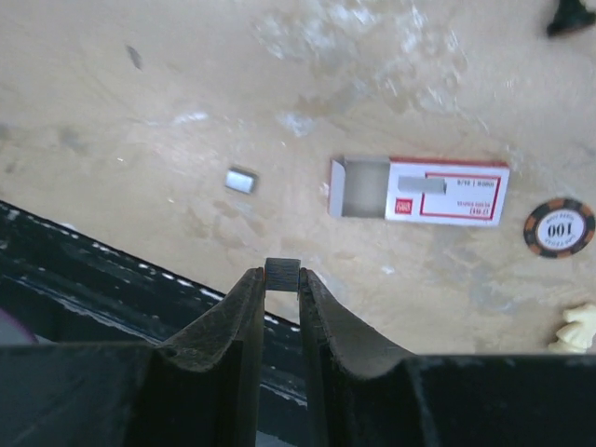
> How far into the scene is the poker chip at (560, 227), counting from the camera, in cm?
25.5 cm
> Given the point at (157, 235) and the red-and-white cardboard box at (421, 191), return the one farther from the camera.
the point at (157, 235)
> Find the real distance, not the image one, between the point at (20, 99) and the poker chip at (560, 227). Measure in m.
0.369 m
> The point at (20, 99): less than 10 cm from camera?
no
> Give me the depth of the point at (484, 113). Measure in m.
0.240 m
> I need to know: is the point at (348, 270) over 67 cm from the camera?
no
